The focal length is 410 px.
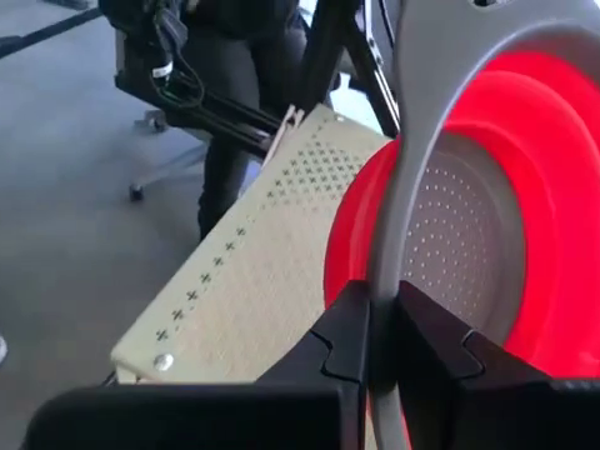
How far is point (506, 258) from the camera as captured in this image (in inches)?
7.38

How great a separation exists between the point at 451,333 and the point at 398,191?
0.037m

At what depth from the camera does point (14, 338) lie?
1080 mm

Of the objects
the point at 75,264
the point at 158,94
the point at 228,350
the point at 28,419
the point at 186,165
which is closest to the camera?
the point at 228,350

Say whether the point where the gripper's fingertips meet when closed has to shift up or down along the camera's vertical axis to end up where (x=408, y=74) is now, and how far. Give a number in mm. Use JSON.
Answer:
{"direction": "up", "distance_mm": 56}

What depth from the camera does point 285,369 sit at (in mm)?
61

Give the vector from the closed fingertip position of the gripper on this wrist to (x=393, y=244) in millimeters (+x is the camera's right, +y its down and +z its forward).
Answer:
(0, -14, -13)

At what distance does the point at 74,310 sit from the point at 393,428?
1236 mm

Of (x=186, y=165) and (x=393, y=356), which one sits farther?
(x=186, y=165)

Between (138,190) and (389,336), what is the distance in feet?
4.630

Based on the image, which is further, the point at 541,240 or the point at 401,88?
the point at 541,240

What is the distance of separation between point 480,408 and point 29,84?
2016mm

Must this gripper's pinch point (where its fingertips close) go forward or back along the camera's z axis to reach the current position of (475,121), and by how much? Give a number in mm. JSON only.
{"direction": "forward", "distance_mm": 60}

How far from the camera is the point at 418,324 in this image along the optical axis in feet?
0.245

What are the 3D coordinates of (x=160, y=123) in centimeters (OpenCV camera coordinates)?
(-54.7, -40.5, 166.8)

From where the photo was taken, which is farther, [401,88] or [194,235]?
[194,235]

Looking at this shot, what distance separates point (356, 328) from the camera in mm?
74

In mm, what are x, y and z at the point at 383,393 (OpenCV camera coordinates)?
(20, 39, 93)

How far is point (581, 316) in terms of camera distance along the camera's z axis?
0.182 metres

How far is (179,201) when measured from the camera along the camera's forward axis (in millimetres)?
1439

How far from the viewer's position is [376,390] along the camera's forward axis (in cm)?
9.2

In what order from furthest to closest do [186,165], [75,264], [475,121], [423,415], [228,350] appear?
[186,165], [75,264], [228,350], [475,121], [423,415]

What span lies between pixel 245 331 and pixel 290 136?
20.5 centimetres

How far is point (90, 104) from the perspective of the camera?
65.44 inches

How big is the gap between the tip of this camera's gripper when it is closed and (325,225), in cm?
23.2

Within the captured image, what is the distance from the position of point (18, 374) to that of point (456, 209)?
1187 millimetres

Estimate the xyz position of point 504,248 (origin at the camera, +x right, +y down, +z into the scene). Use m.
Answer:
(0.099, 0.011, 0.186)
